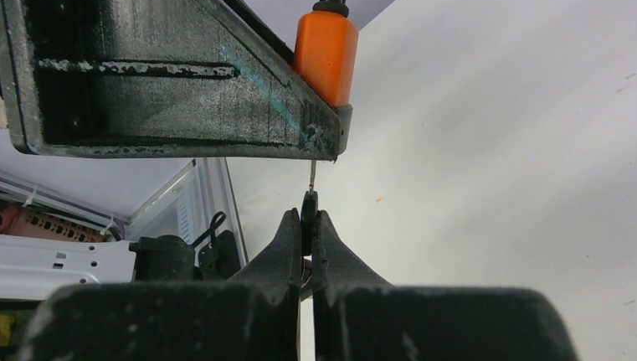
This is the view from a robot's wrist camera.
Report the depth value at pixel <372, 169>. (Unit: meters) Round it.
Around 0.45 meters.
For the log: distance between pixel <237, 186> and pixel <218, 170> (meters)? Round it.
Around 0.06 meters.
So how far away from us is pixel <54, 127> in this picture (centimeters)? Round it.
Its depth is about 9 centimeters.
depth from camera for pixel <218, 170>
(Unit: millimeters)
It's roughly 631 millimeters from the lens.
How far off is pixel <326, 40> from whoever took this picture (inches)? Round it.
It's roughly 4 inches from the lens.
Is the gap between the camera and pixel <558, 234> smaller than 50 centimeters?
Yes
